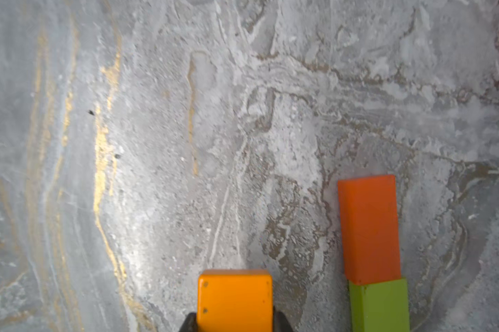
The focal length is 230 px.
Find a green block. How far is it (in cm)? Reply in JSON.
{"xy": [379, 301], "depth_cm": 14.3}
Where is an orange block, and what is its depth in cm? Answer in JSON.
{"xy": [367, 195], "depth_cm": 13.8}
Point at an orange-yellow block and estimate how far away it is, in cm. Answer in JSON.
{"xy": [234, 303], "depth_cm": 8.3}
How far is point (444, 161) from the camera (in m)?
0.155
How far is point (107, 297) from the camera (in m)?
0.144
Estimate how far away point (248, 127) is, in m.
0.143
